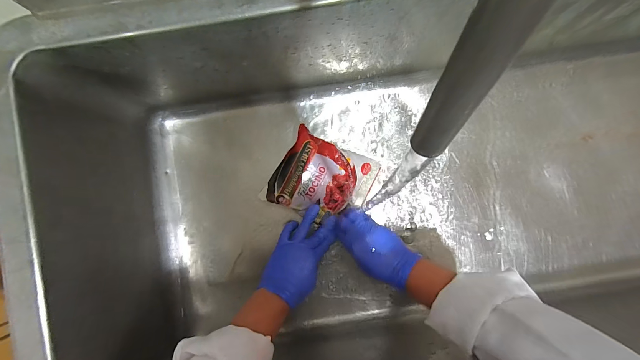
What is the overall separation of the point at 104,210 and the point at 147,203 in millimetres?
88

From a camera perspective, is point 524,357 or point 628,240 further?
point 628,240

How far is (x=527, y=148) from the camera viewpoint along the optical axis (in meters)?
0.477

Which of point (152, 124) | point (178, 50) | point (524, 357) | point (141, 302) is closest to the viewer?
point (524, 357)

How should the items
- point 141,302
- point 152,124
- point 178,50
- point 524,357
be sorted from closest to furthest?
point 524,357
point 178,50
point 141,302
point 152,124

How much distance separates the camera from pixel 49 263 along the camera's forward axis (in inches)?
10.26

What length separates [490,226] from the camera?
472mm

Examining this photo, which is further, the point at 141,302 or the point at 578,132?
the point at 578,132

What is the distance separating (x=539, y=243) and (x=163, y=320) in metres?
0.630

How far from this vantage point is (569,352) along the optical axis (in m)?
0.216

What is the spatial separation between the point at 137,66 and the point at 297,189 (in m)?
0.258

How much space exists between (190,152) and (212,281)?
0.740ft

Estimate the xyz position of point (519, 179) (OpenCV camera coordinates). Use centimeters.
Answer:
(34.9, -0.2, 47.6)

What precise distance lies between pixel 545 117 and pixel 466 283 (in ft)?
1.193

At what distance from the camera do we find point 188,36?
10.57 inches

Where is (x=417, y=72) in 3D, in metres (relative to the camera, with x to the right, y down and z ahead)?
(0.164, -0.181, 0.457)

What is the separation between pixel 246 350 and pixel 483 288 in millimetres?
263

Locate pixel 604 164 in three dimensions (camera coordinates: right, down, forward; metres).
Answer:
(0.493, -0.026, 0.471)

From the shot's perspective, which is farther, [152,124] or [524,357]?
[152,124]

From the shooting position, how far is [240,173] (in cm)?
47.4

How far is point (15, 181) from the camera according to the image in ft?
0.810

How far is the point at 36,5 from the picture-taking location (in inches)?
9.52

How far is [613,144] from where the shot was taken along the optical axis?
470 millimetres
